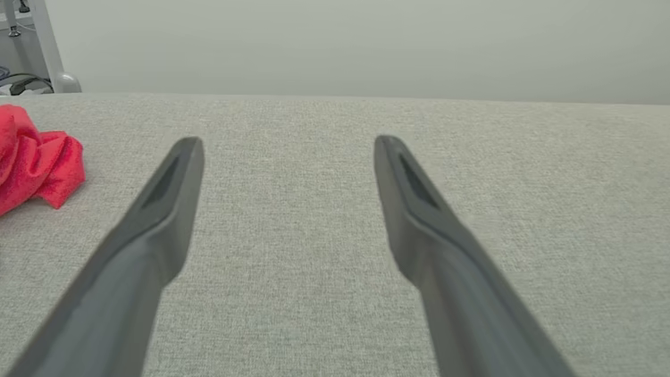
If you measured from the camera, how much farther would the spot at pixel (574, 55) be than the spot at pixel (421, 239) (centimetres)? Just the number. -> 60.4
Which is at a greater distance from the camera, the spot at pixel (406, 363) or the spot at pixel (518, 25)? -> spot at pixel (518, 25)
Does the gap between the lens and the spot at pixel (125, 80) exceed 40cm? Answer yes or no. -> yes
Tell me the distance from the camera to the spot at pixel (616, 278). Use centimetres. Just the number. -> 30.5
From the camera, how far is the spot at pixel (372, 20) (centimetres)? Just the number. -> 63.6
